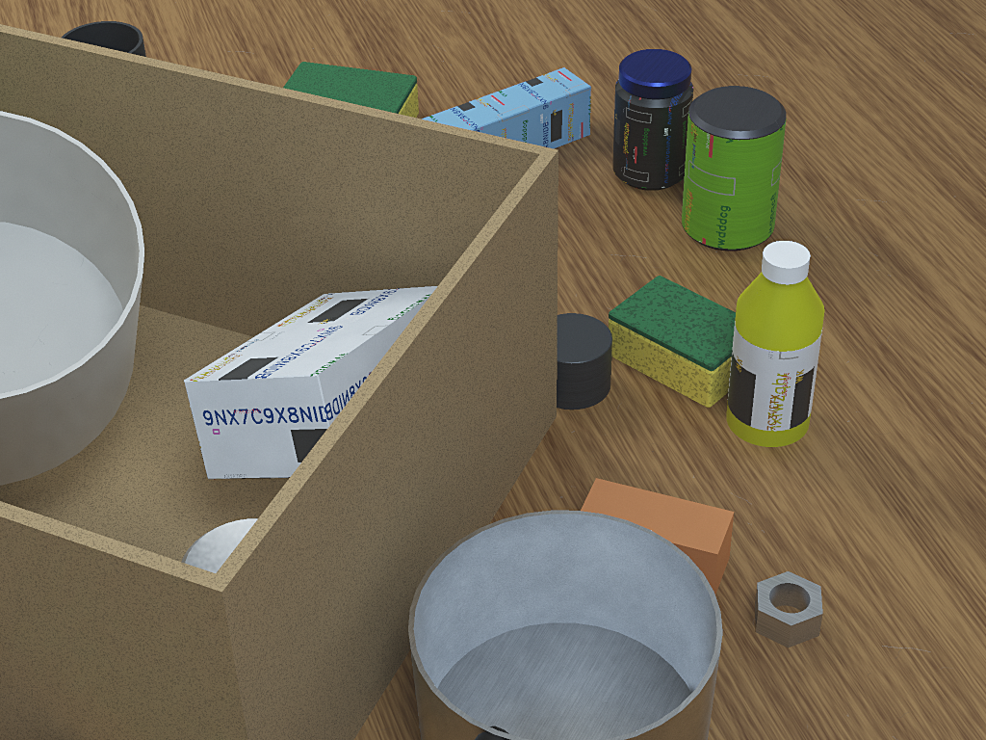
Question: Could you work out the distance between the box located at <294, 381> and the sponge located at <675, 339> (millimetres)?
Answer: 325 mm.

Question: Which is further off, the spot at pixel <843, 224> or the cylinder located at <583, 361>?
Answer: The spot at pixel <843, 224>.

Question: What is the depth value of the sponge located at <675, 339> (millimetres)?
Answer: 1193 mm.

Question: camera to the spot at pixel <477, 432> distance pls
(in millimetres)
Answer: 1045 mm.

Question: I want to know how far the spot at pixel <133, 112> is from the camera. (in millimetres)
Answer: 1174 mm.

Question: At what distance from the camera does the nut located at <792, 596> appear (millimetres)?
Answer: 1048 mm.

